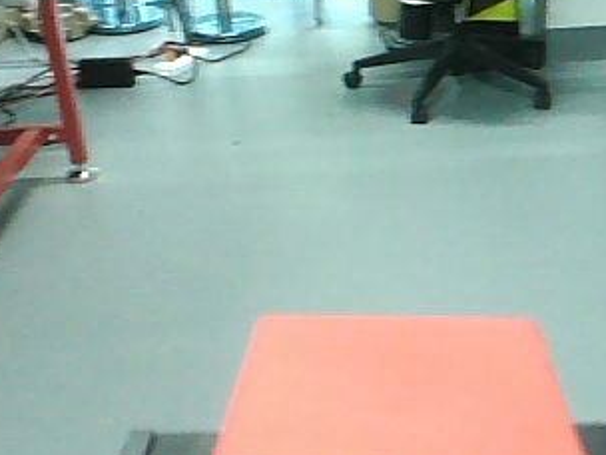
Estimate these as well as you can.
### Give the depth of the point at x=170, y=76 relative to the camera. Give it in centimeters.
332.0 centimeters

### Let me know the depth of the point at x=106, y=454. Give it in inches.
63.7 inches

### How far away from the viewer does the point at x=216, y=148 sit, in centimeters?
274.5 centimeters

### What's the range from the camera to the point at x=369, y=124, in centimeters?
280.6 centimeters

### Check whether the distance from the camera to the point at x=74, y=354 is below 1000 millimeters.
No

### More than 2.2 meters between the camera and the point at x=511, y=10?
Yes

